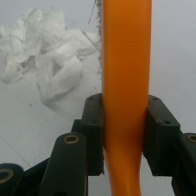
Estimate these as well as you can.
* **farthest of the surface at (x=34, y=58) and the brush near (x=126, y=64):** surface at (x=34, y=58)
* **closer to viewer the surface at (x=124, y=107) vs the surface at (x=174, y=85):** surface at (x=124, y=107)
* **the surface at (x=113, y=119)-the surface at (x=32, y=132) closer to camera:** surface at (x=113, y=119)
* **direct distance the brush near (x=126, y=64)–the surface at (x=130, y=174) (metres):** 0.05
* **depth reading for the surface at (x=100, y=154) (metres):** 0.08
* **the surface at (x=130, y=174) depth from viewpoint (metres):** 0.09
